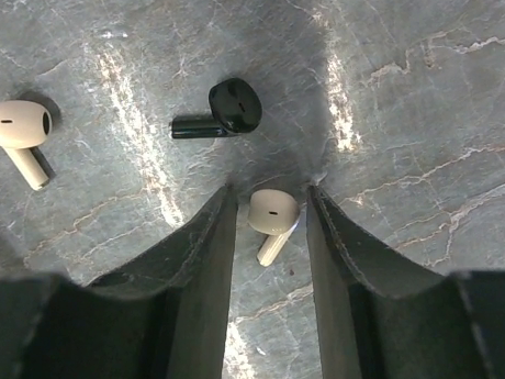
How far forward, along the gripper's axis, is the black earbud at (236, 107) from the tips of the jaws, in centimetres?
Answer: ~1.0 cm.
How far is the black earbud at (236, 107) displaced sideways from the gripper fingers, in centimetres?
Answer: 1.0 cm to the left.
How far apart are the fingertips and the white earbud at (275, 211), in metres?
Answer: ~0.005 m.
